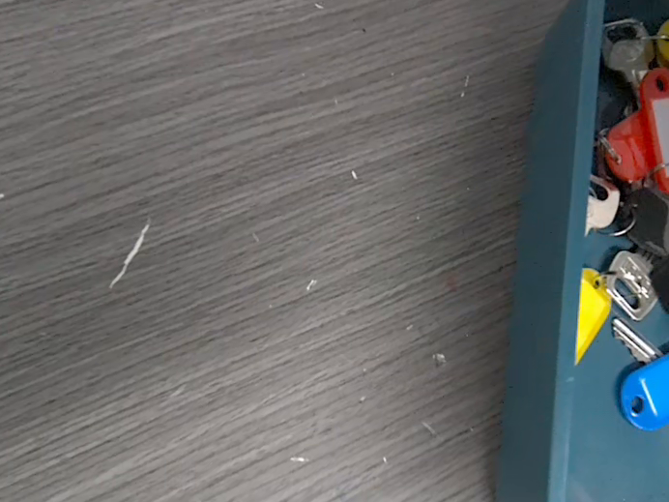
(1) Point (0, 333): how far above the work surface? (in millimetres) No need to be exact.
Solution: It's 0 millimeters up.
